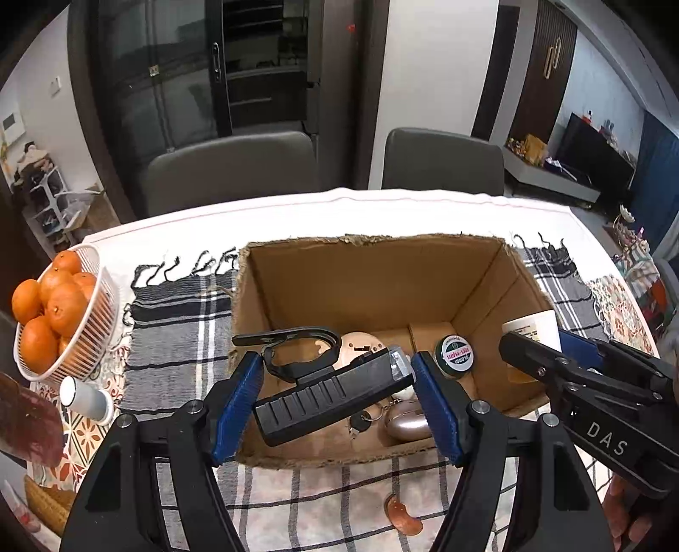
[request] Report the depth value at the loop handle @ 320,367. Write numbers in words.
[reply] one hundred five millimetres
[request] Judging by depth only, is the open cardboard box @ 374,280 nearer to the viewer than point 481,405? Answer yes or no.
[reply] no
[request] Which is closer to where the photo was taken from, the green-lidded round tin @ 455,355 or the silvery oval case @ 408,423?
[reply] the silvery oval case
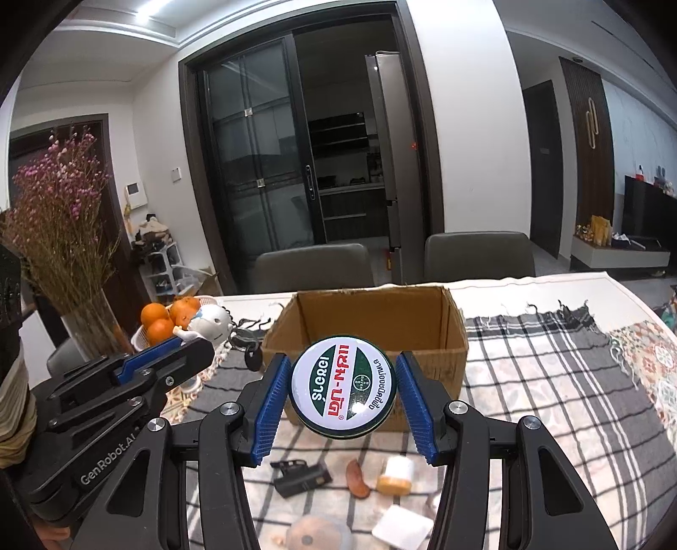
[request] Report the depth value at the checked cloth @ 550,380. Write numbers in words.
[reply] three hundred fifteen millimetres
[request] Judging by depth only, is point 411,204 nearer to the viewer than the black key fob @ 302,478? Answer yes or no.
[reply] no
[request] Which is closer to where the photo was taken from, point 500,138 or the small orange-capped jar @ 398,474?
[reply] the small orange-capped jar @ 398,474
